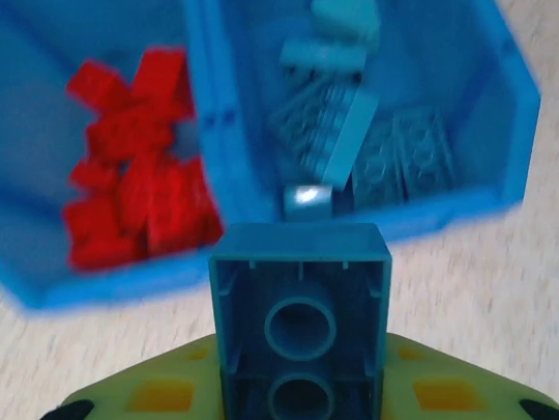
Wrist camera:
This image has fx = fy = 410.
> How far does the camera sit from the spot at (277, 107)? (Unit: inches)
12.7
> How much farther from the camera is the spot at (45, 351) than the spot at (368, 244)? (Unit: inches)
9.1
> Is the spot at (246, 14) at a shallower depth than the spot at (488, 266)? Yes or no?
No
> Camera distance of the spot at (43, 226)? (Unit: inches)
10.5
